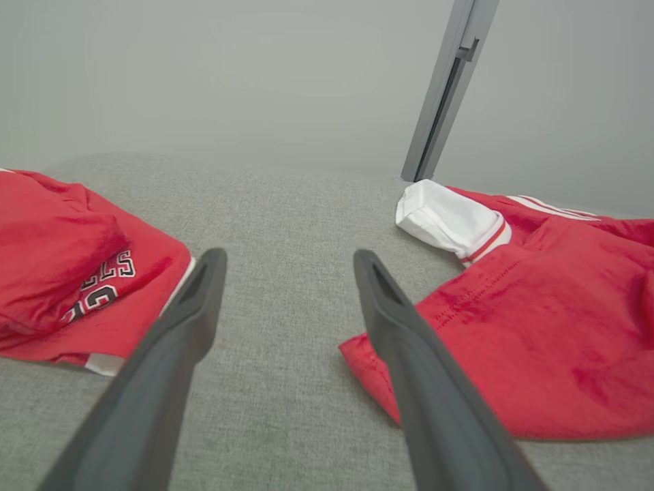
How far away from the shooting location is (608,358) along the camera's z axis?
19.7 centimetres

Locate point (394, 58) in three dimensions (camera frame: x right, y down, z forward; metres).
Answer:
(0.115, -0.321, 0.570)

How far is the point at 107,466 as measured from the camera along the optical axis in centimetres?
4.9

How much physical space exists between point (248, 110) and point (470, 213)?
487 millimetres

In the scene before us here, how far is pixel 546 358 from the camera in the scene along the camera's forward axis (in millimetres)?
196

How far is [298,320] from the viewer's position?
0.667ft

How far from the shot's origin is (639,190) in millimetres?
707

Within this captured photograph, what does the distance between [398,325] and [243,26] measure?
62.1 centimetres

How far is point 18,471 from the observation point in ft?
0.409

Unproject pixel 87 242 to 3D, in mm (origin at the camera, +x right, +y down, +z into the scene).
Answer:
(-135, -2, 177)

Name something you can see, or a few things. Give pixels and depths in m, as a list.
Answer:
- red garment (15, 259): 0.161 m

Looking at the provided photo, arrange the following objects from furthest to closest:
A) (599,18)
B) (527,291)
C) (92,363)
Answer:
(599,18) > (527,291) > (92,363)

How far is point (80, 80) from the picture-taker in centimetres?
58.3

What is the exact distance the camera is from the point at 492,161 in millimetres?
687

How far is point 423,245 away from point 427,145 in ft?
1.512

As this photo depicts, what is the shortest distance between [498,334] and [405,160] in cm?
52.9

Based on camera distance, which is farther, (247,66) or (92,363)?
(247,66)

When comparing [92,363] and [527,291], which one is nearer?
[92,363]
